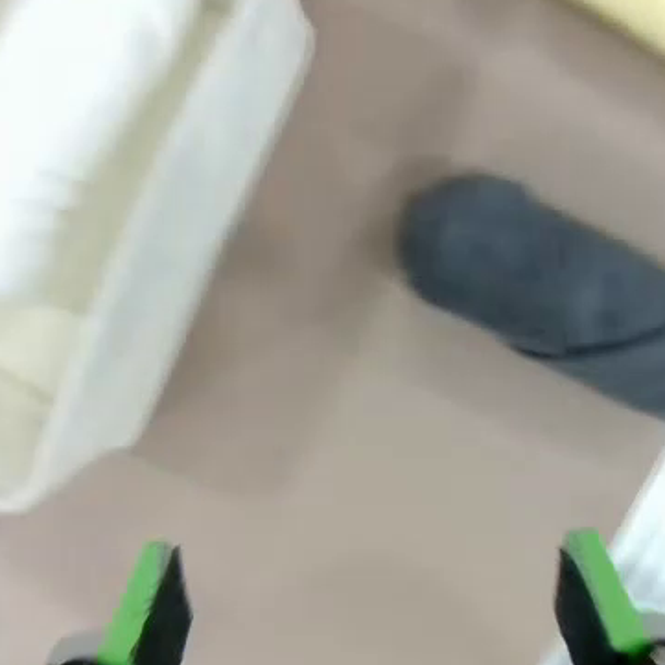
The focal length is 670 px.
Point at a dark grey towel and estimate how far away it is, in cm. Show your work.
Position in the image: (577, 301)
Edges: (540, 359), (604, 237)
Span in the image = √((604 - 540)² + (359 - 237)²) = 138 px
True span ≈ 7.1 cm
Distance = focal length · true span / span in the image = 670 · 7.1 / 138 = 34.5 cm
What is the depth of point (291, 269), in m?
0.381
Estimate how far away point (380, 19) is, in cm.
35.8
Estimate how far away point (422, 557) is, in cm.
40.8
